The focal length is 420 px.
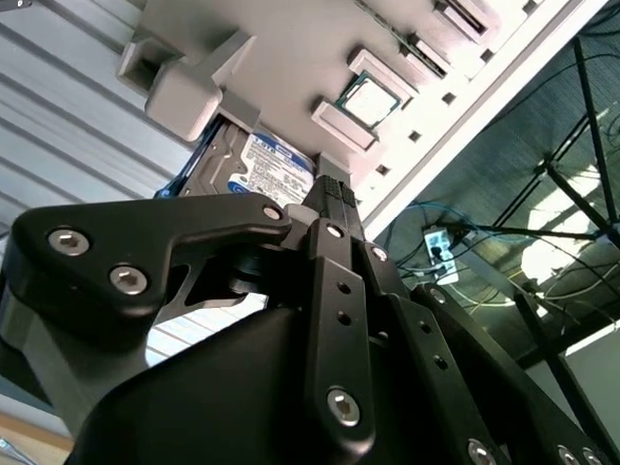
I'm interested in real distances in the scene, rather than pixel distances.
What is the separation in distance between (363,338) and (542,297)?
162.6cm

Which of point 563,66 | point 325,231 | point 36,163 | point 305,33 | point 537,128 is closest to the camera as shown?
point 325,231

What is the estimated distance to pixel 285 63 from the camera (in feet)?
1.038

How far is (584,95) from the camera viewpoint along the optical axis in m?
1.031

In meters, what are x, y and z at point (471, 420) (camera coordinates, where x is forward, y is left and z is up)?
(0.073, -0.028, -0.033)

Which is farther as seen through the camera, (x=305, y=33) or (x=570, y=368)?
(x=570, y=368)

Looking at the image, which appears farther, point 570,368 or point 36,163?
point 570,368

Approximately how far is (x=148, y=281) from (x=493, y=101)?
1.100ft

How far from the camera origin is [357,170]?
36.5 centimetres

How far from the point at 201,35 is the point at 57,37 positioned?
0.117 metres

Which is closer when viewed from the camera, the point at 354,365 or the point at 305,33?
the point at 354,365

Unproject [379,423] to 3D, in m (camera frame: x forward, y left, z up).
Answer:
(0.073, -0.012, -0.033)

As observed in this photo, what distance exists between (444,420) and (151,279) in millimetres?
56

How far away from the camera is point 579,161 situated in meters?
1.245

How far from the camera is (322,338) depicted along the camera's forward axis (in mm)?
76

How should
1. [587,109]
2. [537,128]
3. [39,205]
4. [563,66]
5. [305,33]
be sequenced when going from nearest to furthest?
[305,33] → [39,205] → [587,109] → [563,66] → [537,128]

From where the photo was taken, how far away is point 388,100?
319mm

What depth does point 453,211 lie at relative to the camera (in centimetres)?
135.5

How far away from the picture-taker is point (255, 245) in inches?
4.28

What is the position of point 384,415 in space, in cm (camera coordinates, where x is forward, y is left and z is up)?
(7.5, -1.3, -3.3)

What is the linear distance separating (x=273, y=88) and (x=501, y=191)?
116.4cm

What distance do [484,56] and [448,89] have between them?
0.034 meters

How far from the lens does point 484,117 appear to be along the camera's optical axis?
0.342 meters
